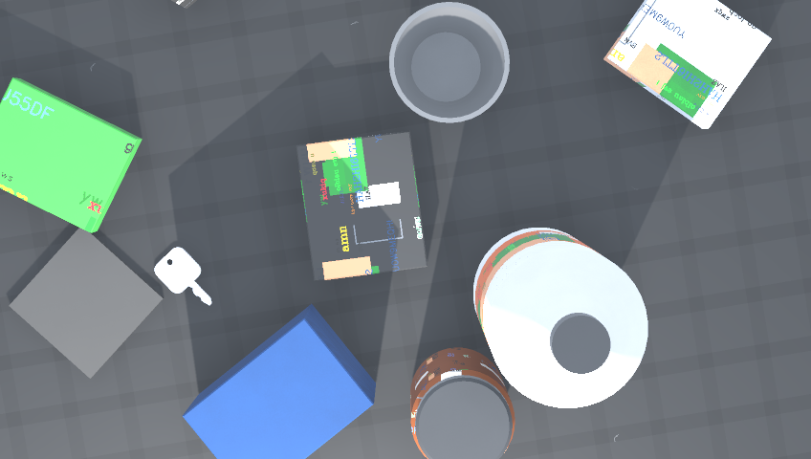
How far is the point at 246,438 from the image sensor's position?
121.6 centimetres

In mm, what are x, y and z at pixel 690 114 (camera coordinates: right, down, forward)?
(186, -75, 1278)

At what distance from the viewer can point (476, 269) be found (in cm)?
131.0

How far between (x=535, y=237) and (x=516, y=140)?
11.9cm

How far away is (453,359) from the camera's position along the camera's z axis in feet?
4.08

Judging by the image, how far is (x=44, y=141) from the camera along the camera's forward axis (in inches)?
50.34

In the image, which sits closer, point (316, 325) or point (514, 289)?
point (514, 289)

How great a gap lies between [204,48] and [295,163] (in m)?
0.10

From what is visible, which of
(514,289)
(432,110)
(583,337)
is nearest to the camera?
(583,337)

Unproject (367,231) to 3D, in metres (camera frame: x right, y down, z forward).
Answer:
(-0.025, 0.002, 1.279)

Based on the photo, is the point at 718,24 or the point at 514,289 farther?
the point at 718,24

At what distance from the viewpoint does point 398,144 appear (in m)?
1.28

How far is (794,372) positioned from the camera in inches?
51.75

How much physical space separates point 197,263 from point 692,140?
0.34 meters

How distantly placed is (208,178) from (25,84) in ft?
0.44

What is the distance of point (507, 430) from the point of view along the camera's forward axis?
1.17 metres

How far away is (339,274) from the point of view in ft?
4.20

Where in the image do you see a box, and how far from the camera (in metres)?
(284, 395), 1.215 metres
